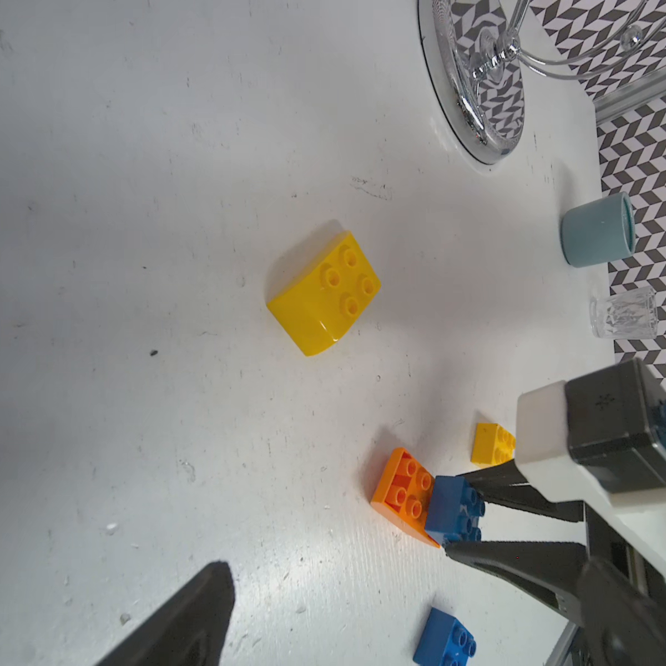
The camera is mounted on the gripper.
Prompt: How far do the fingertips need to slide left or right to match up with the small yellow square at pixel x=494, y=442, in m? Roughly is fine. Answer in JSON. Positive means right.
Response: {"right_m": 0.09}

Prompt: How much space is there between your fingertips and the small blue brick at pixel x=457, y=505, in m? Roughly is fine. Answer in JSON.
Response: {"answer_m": 0.14}

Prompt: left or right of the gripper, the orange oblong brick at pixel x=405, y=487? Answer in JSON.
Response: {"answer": "right"}

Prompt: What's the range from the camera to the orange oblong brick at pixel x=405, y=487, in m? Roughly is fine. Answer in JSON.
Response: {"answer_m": 0.22}

